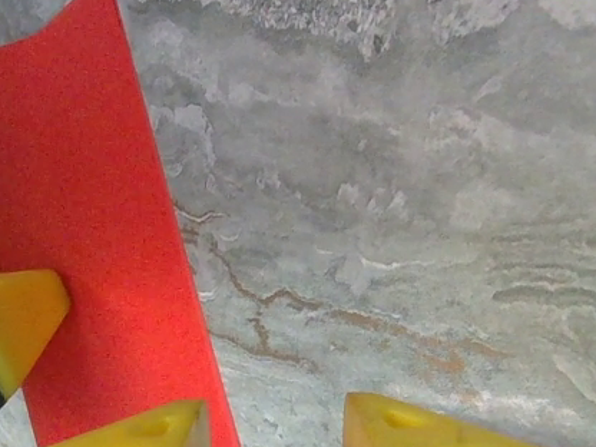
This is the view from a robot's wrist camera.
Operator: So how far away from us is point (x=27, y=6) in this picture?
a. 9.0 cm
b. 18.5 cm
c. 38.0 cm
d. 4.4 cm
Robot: b
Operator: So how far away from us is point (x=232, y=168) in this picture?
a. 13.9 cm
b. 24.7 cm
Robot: a
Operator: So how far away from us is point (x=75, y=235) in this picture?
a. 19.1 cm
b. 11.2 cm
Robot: a
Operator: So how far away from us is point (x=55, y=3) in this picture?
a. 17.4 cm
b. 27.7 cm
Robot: a
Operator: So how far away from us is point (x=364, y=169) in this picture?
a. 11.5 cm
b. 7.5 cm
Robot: a
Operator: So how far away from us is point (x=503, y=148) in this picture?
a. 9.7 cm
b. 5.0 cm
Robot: a
